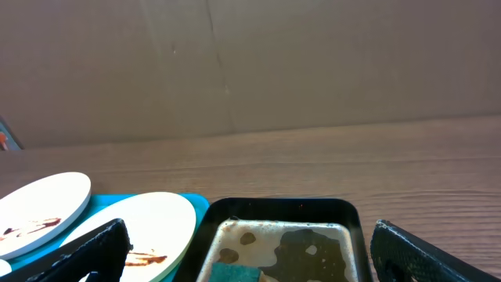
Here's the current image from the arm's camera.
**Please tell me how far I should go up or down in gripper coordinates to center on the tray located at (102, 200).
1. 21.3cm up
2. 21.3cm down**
2.

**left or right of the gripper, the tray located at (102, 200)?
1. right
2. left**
2.

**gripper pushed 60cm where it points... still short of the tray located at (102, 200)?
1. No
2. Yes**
1.

